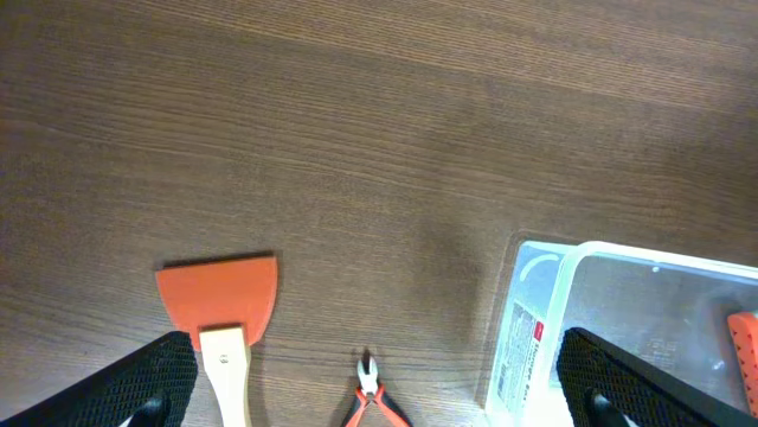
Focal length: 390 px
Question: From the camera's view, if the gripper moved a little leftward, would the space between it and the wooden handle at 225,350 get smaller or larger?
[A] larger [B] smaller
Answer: [B] smaller

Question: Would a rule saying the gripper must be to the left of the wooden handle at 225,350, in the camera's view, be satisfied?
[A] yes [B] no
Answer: [B] no

